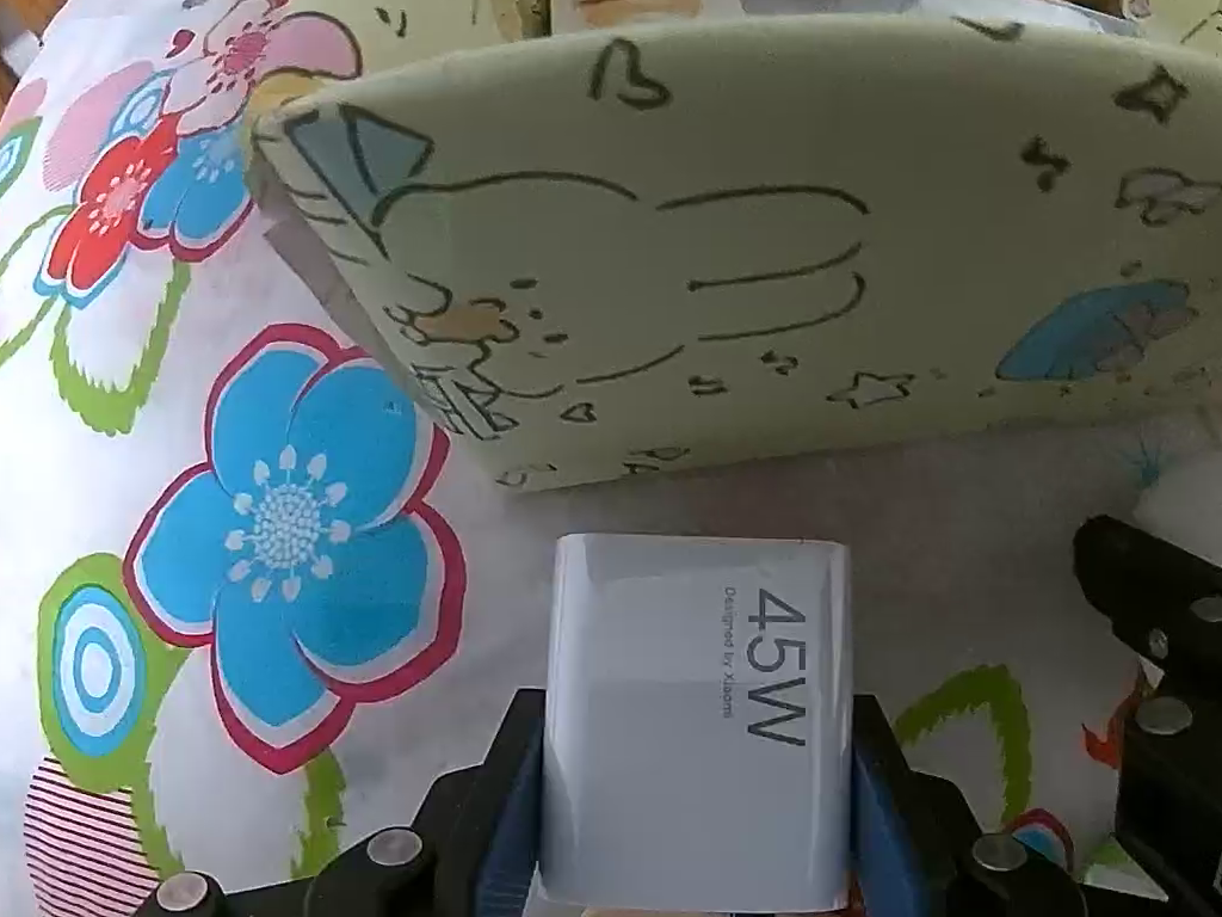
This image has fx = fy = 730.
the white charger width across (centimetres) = 4.3
